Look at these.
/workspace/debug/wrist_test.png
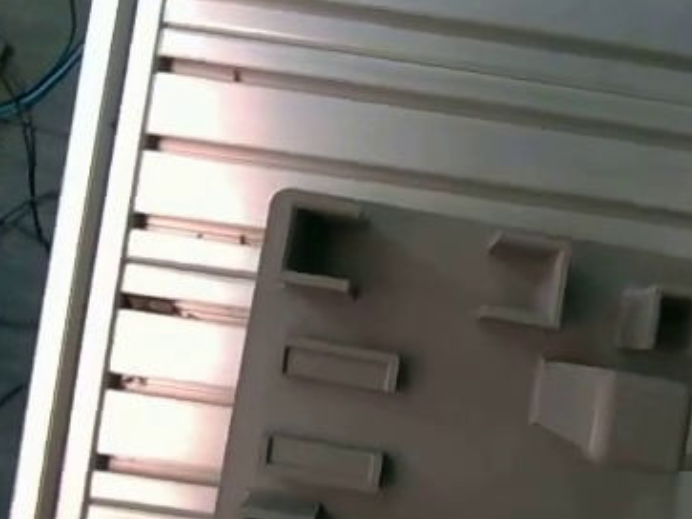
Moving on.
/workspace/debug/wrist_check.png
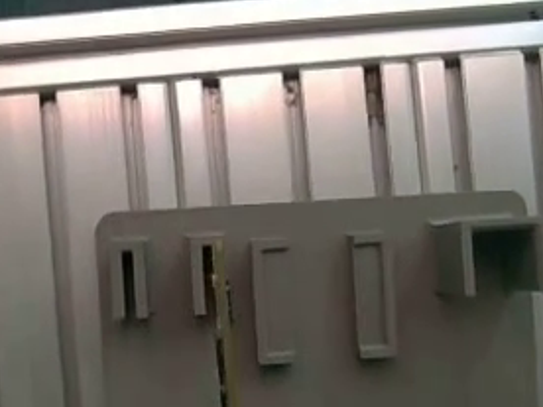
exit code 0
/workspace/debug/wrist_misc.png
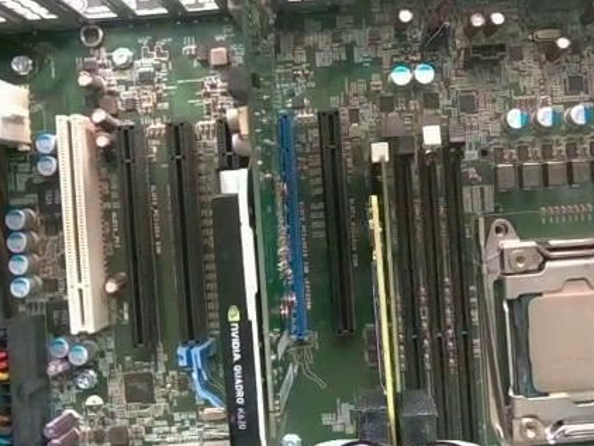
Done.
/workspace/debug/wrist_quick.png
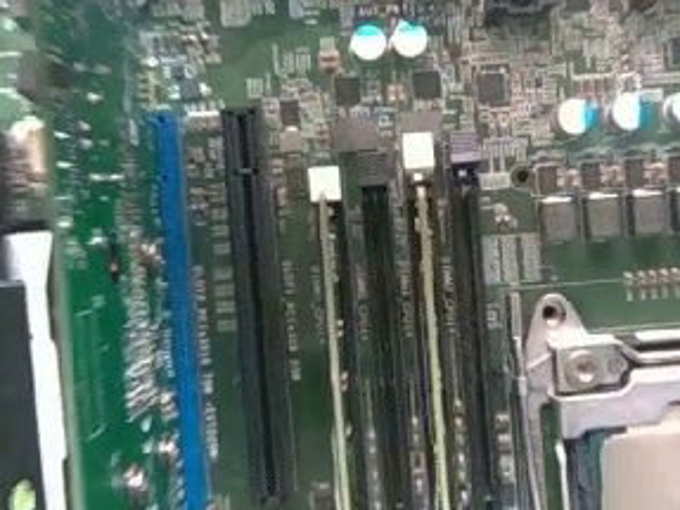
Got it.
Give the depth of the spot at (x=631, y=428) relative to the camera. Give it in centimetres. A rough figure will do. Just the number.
21
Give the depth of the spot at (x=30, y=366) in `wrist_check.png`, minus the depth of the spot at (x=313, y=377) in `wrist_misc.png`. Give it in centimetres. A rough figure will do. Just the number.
13
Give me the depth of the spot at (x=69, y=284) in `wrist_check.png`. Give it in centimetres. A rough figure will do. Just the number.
37
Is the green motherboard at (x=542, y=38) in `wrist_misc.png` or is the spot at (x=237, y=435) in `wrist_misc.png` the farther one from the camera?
green motherboard at (x=542, y=38) in `wrist_misc.png`
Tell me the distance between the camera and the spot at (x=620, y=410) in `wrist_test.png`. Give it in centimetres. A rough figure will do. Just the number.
22
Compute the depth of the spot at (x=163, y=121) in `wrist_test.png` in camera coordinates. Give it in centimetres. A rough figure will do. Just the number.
39
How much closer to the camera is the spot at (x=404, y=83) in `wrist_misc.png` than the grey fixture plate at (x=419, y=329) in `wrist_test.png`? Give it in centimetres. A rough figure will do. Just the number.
14
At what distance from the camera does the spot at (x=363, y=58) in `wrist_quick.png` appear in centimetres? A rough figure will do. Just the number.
22
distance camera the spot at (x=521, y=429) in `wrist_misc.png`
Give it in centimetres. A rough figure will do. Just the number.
22
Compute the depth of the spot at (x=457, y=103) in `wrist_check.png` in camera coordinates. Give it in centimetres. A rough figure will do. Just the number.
40
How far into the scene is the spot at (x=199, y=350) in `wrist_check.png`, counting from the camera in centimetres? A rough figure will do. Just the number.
37
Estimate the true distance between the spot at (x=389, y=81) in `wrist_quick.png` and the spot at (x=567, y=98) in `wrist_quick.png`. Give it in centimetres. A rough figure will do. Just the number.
4
